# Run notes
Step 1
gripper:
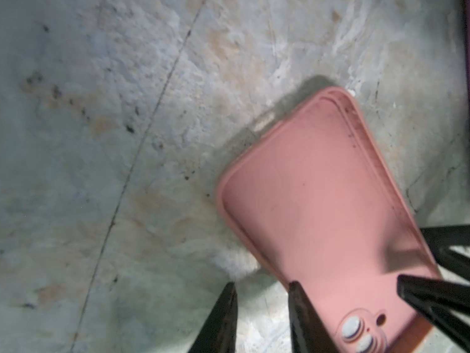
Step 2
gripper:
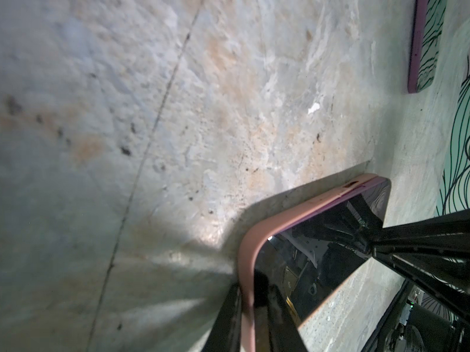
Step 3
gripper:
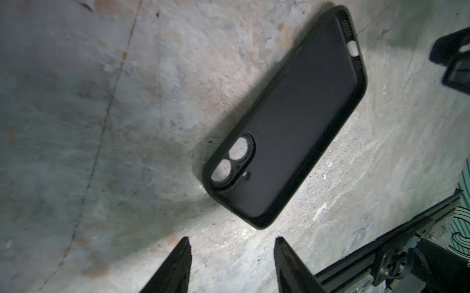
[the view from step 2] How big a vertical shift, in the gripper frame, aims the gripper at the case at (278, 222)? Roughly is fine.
Up 3 centimetres.
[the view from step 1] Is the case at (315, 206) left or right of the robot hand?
Right.
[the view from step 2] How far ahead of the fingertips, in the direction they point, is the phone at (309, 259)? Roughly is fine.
2 centimetres.
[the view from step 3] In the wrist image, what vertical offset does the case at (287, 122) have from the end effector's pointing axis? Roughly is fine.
Up 5 centimetres.
